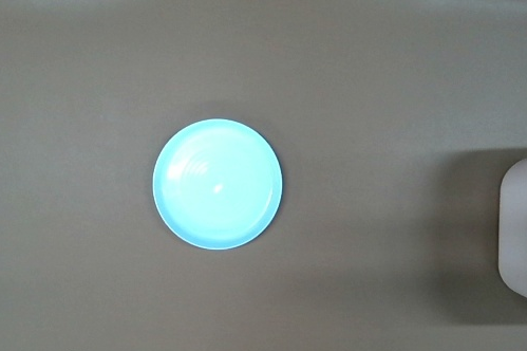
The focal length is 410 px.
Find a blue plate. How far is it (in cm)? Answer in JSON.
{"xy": [217, 178], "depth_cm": 59.9}
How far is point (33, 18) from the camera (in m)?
0.593
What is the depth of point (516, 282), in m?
0.548
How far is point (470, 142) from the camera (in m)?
0.583
